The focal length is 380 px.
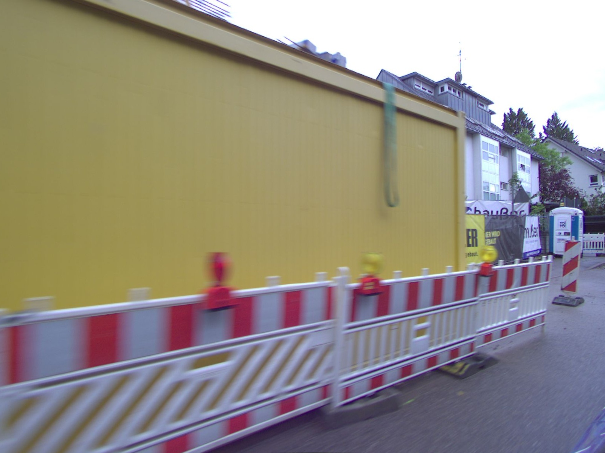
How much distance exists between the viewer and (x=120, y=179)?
222cm

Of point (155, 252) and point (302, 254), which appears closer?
point (155, 252)

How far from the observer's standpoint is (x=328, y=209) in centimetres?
323

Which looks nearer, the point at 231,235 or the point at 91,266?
the point at 91,266

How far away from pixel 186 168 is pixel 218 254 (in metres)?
0.59

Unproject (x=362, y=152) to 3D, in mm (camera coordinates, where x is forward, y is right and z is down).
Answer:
(3462, 559, -661)

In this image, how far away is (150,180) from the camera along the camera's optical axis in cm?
234

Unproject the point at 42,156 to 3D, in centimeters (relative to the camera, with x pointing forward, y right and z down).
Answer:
(198, -134, -35)

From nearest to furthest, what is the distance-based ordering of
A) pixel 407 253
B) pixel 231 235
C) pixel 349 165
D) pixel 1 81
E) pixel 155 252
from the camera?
pixel 1 81 → pixel 155 252 → pixel 231 235 → pixel 349 165 → pixel 407 253

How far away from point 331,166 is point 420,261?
154 centimetres

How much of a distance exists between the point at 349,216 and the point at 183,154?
1549 mm

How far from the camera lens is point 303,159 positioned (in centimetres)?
307

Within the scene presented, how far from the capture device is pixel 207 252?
2.54 metres

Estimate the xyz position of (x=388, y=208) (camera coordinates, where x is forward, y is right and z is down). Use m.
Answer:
(3.70, 0.86, -0.17)

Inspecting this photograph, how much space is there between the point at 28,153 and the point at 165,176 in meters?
0.69

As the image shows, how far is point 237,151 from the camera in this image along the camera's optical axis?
2.71 metres

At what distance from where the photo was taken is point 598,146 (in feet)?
197

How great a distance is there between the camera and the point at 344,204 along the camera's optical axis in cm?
334

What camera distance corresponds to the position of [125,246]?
7.29 ft

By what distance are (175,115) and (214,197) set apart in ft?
1.84

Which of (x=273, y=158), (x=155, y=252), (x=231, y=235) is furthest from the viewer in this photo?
(x=273, y=158)

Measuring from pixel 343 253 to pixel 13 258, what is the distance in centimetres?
228

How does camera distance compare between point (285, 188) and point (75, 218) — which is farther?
point (285, 188)
